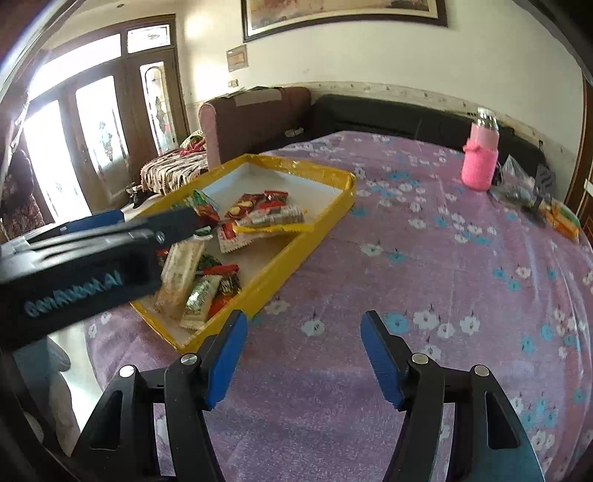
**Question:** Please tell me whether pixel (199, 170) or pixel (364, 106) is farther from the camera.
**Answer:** Pixel (199, 170)

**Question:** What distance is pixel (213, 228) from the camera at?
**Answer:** 0.28 m

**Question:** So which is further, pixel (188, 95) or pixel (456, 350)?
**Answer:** Pixel (188, 95)

